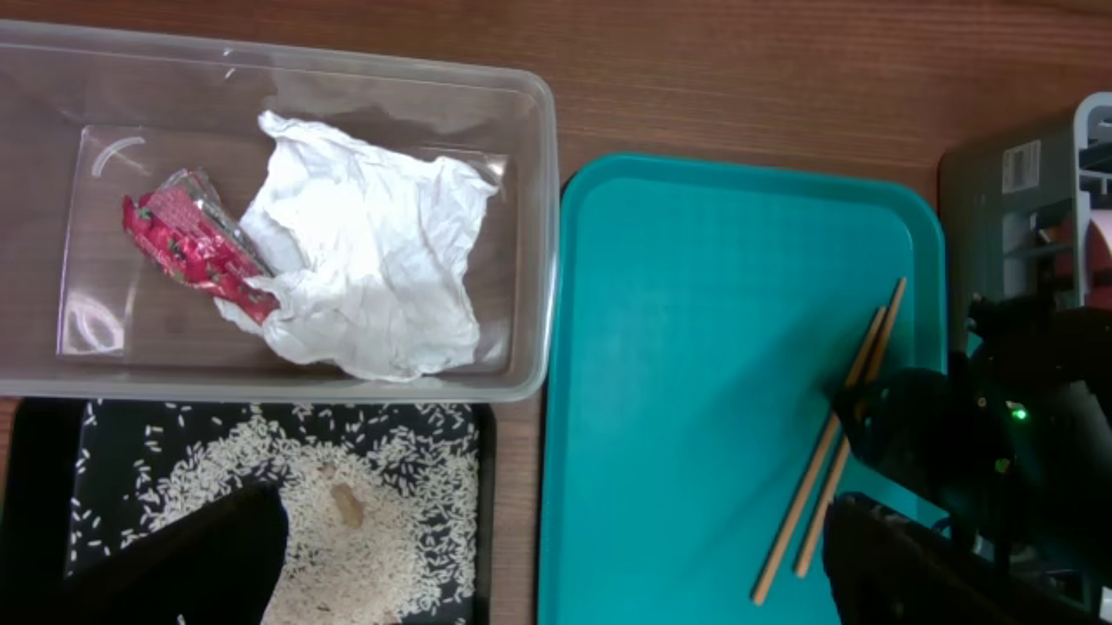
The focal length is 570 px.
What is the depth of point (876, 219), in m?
0.45
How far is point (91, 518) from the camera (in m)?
0.35
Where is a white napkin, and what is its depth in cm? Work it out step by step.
Location: (360, 223)
Opposite edges: (242, 227), (460, 279)
Apparent size = sqrt((460 - 242)^2 + (279 - 227)^2) = 224 px
True size ≈ 14.6 cm
Distance from the camera = focal length * true size / apparent size = 570 * 14.6 / 224 = 37.2 cm
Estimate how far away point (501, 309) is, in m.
0.40
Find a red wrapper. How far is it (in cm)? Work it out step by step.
Location: (179, 226)
Opposite edges: (168, 275), (236, 230)
Apparent size = sqrt((236 - 168)^2 + (275 - 230)^2) = 82 px
True size ≈ 4.8 cm
Distance from the camera = focal length * true size / apparent size = 570 * 4.8 / 82 = 33.4 cm
